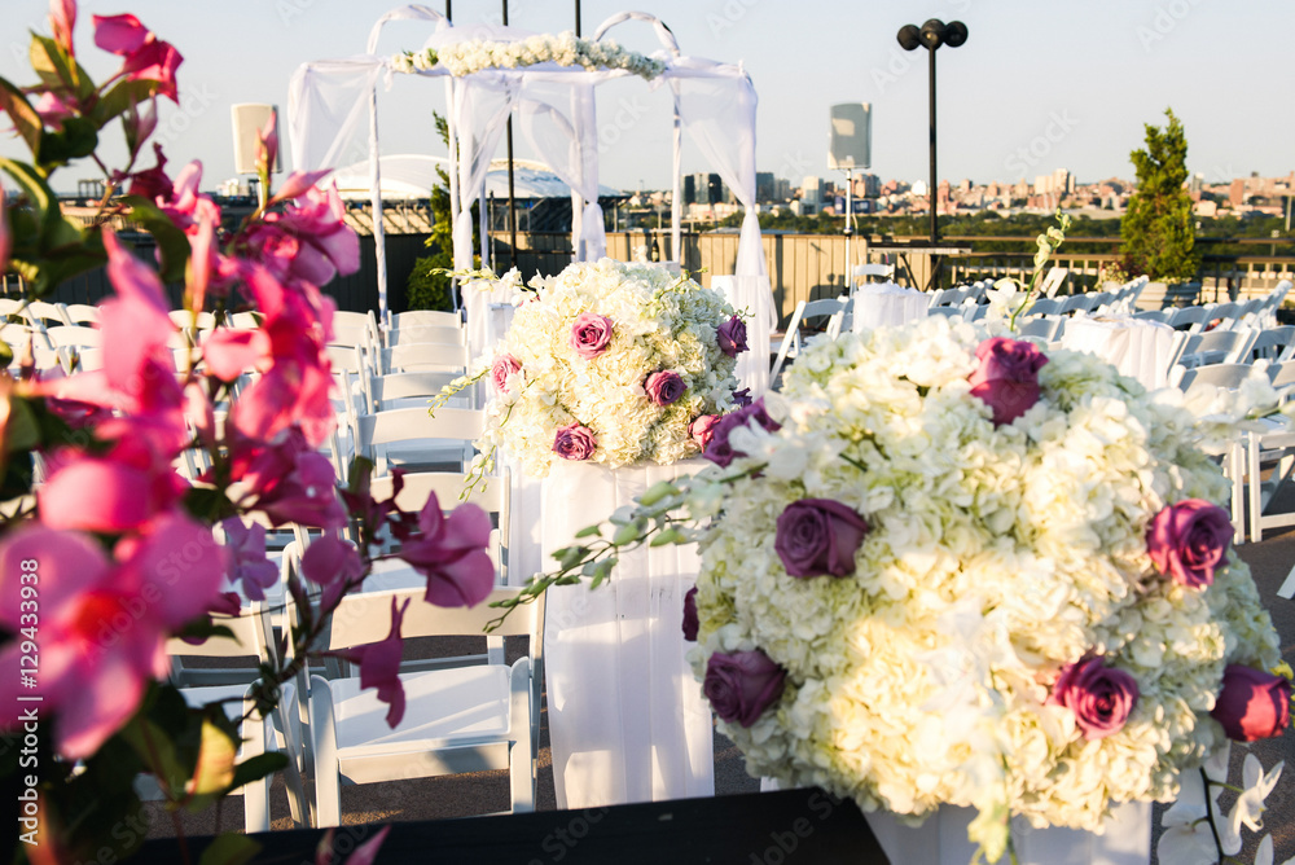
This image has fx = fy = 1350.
### Camera distance of the white pedestal cloth seen at column 620, row 657 (feet)?
9.6 feet

### Between the surface at column 356, row 730 and the surface at column 69, row 140, which is nearer the lens?
the surface at column 69, row 140

### How far from the camera would you say the floral arrangement on pedestal seen at column 610, row 368 is (feet)?
9.5 feet

### How far is the floral arrangement on pedestal seen at column 610, row 368 away from the white pedestal cloth seen at column 620, row 657 (feet)?
2.0 feet

### Which object has the greater depth, the surface at column 179, row 174 or the surface at column 567, row 742?
the surface at column 567, row 742

### How far away does the white folding chair seen at column 433, row 705 sit from the point where this was shot (feet)?
9.2 feet

### Between the surface at column 567, row 742 and the white folding chair seen at column 433, row 705, how far is it (feet)?
1.0 feet

